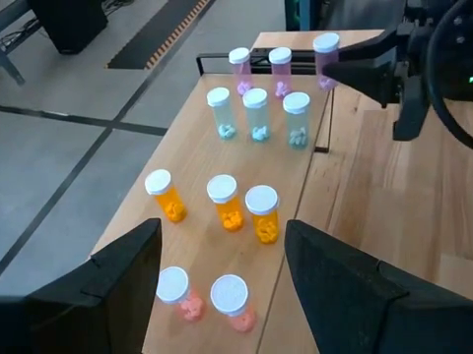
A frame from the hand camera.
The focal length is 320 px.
In the left-right direction, the white cap at (230,290) is displaced from the claw by 0.01 metres right.
Relative to the gripper's fingertips, the pink medicine bottle at (174,293) is positioned 0.03 metres left, 0.10 metres down and 0.09 metres forward.
The vertical component of the white cap at (230,290)'s offset from the gripper axis, in the wrist image, is 0.09 metres down.
The along-axis distance from the fingertips to the white cap at (230,290) works out to 0.09 metres.
